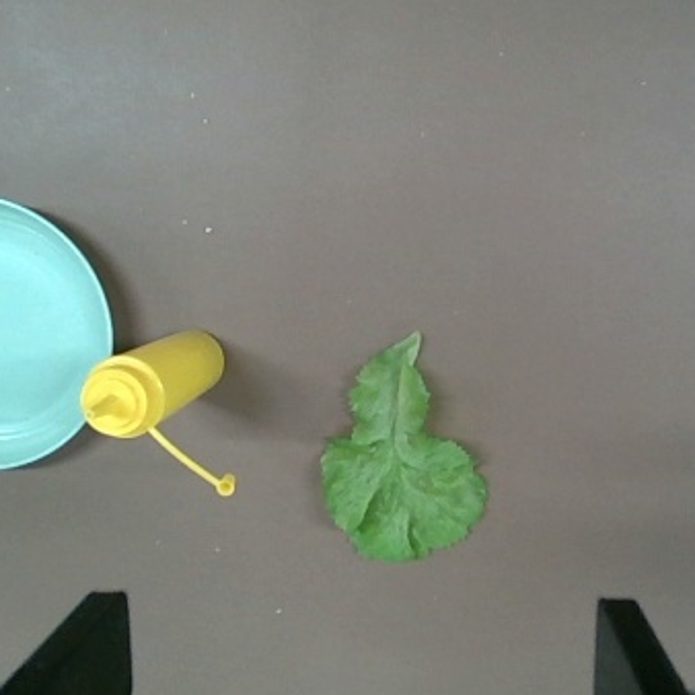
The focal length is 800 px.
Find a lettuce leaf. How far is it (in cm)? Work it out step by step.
Location: (404, 467)
Opposite edges: (355, 380), (431, 551)
Span in the image = sqrt((431 - 355)**2 + (551 - 380)**2) = 187 px
Actual span ~ 14.3 cm
Depth = focal length * actual span / span in the image = 800 * 14.3 / 187 = 61.2 cm
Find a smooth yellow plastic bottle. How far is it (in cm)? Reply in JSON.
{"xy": [155, 385], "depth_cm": 44.8}
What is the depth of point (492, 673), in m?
0.618
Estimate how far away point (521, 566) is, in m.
0.607
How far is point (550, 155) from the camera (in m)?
0.567
